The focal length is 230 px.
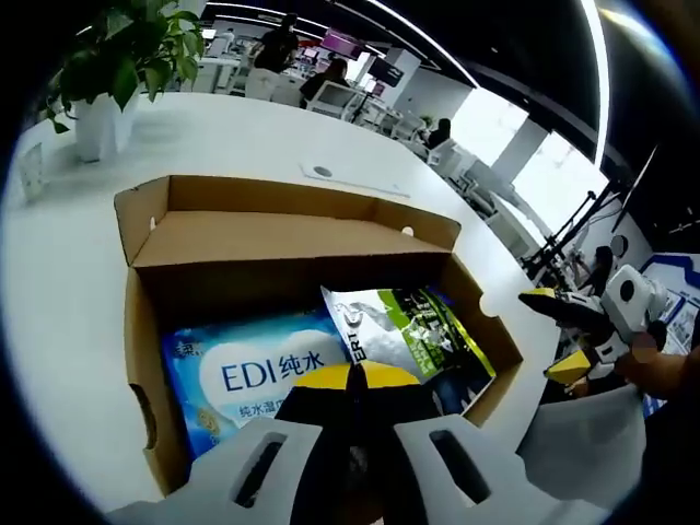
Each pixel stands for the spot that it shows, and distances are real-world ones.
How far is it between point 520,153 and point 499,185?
3.405 feet

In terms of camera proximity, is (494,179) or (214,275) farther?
(494,179)

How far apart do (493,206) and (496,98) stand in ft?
10.27

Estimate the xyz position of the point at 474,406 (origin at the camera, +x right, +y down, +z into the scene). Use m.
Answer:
(0.098, 0.123, 0.149)

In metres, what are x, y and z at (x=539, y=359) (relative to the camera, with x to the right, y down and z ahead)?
(0.410, 0.223, 0.365)

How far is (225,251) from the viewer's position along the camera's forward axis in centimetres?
12.5

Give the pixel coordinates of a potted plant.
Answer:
(105,65)

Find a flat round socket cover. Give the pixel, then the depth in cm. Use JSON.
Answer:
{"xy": [322, 172], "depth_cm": 44.2}

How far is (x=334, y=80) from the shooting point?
189.9 cm

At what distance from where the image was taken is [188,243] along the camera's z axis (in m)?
0.12

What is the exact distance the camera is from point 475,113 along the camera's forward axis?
4287 millimetres

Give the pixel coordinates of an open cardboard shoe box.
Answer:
(144, 327)

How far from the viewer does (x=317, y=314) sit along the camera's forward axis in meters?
0.18

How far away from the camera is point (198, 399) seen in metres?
0.10

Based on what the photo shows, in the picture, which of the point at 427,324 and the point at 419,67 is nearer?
the point at 427,324

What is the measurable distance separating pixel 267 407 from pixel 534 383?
0.46m

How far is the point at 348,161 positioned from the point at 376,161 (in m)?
0.14

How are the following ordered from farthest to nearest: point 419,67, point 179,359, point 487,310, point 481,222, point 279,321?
point 419,67, point 481,222, point 487,310, point 279,321, point 179,359

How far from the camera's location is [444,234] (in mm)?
266

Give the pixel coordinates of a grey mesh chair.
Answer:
(581, 438)

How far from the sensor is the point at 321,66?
7.926 feet
